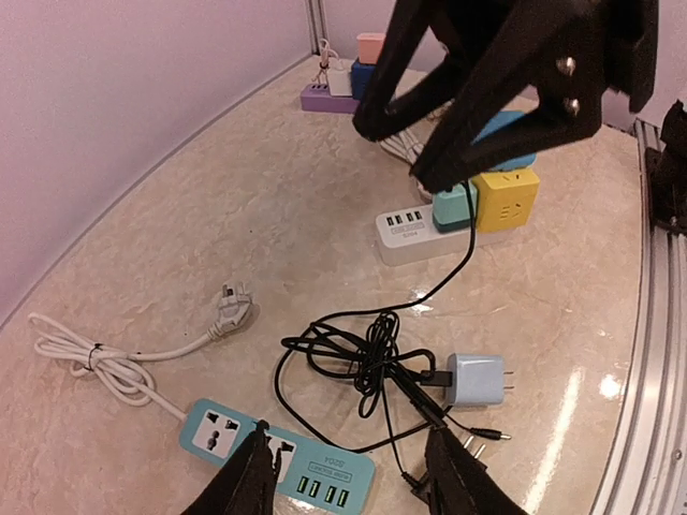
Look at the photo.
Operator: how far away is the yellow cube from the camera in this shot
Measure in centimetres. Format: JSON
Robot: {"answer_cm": 33.5}
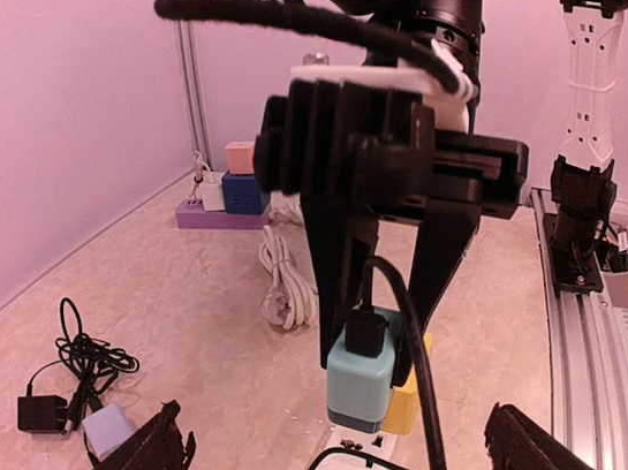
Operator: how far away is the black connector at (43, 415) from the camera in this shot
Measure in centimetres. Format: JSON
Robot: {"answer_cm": 29.0}
